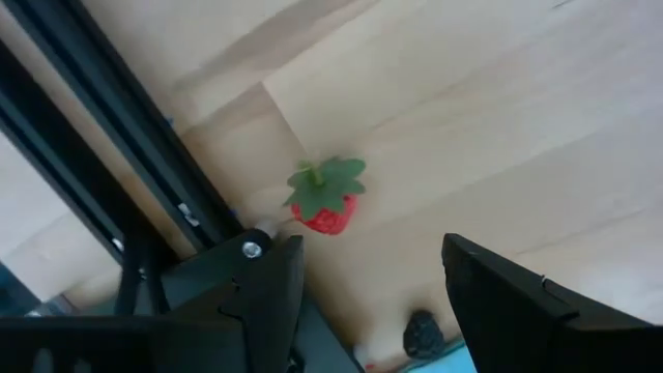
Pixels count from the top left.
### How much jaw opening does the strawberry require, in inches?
1.2 inches

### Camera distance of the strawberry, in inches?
6.0 inches

